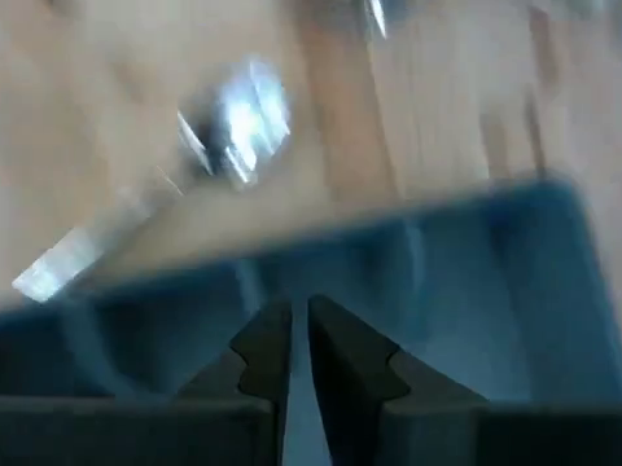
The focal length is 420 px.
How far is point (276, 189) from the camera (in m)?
0.197
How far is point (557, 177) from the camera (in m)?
0.198
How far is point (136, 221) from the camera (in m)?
0.195
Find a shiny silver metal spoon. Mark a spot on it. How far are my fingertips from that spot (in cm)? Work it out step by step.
Where the fingertips would meet: pixel (302, 310), depth ≈ 11.0 cm
Shiny silver metal spoon: pixel (232, 140), depth ≈ 19.8 cm
Ahead = object depth - fingertip depth = 19.8 - 11.0 = 8.8 cm
Right of the fingertips ≈ -2.5 cm
Down from the fingertips ≈ -6.4 cm
Distance = √(ahead² + right² + down²) = √(8.8² + (-2.5)² + (-6.4)²) = 11.2 cm
